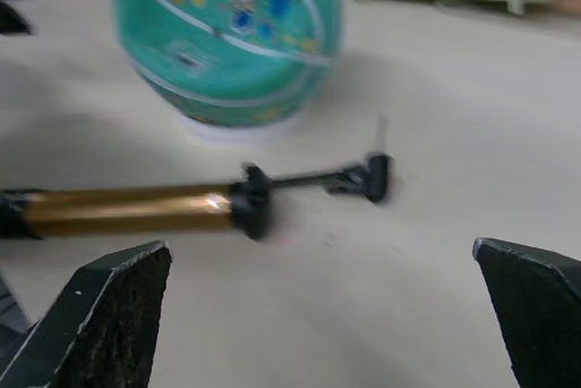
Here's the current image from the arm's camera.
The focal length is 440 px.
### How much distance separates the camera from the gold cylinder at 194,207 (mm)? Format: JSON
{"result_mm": 267}

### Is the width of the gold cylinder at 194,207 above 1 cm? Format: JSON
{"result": true}

